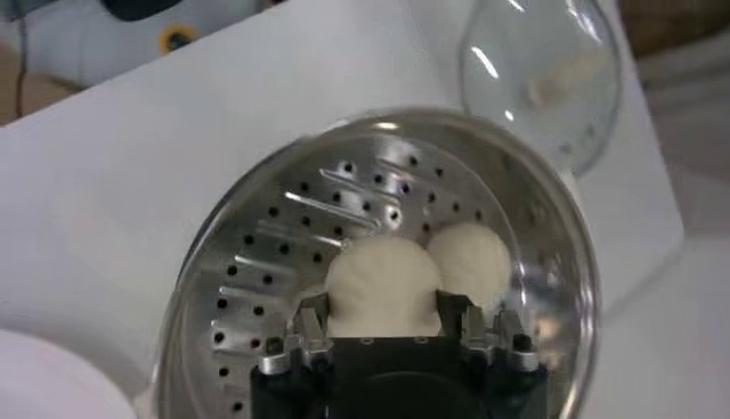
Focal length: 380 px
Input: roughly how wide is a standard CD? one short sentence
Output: A standard CD is about 12 cm across.
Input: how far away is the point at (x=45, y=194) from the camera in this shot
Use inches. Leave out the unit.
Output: 13.0
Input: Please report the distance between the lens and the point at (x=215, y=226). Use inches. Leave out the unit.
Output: 8.7
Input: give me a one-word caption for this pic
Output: Steamer
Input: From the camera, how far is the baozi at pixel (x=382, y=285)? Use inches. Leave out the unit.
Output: 8.7
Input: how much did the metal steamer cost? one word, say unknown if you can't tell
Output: Unknown
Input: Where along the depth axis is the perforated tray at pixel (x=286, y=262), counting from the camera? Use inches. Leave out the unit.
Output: 10.2
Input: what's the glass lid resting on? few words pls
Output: on the white table
